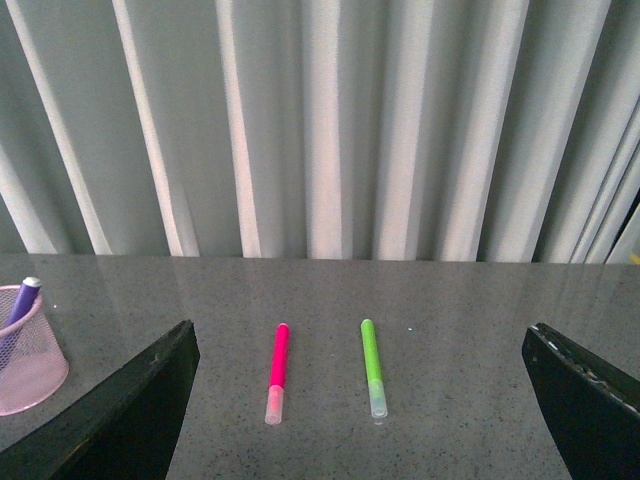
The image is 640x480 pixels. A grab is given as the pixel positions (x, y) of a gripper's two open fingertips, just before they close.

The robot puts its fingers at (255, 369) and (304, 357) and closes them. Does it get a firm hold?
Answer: Yes

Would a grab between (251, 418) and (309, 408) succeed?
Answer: No

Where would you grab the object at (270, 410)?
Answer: [[263, 369], [295, 369]]

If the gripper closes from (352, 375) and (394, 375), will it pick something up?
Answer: Yes

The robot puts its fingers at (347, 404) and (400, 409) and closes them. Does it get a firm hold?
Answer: No

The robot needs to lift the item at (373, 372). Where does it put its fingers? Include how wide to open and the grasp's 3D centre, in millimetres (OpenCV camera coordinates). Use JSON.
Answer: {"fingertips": [[356, 365], [388, 365]], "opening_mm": 37, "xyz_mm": [59, 138, 453]}

